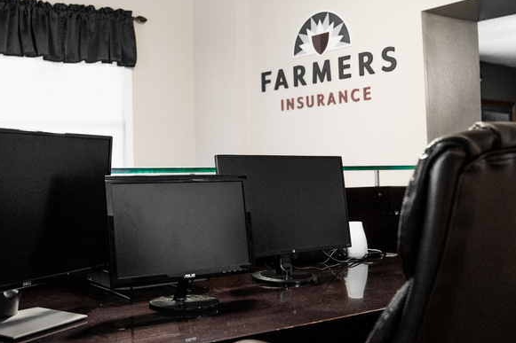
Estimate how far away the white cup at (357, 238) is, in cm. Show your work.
Endpoints: (357, 221), (357, 259)
Actual size ≈ 15.8 cm
Size in the image = 259 − 221 = 38 px
Focal length ≈ 580 px
Distance = focal length × actual size / size in the image = 580 × 15.8 / 38 = 241.2 cm
